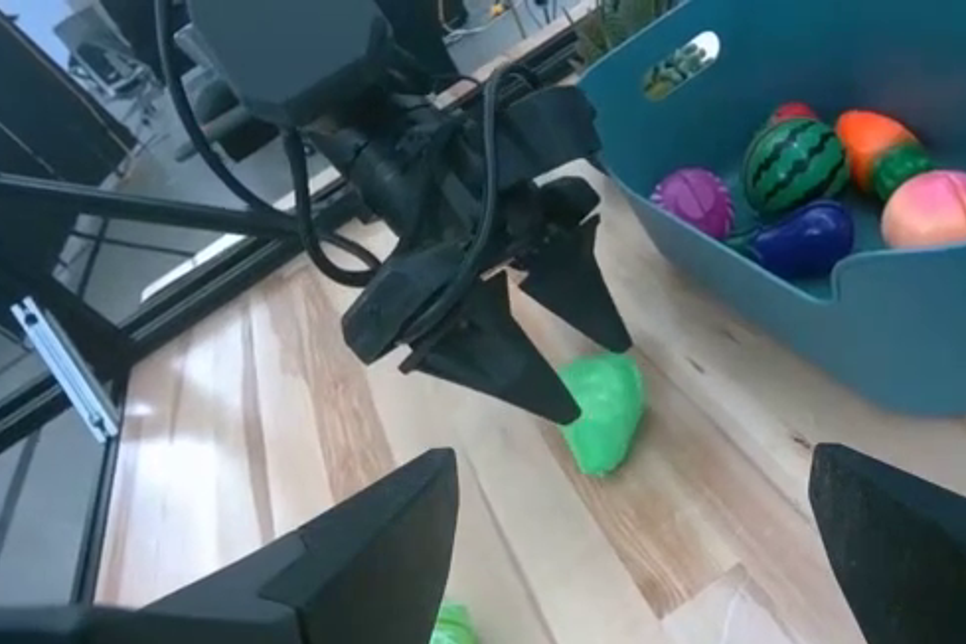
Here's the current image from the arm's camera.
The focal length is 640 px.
The striped watermelon is roughly six centimetres across.
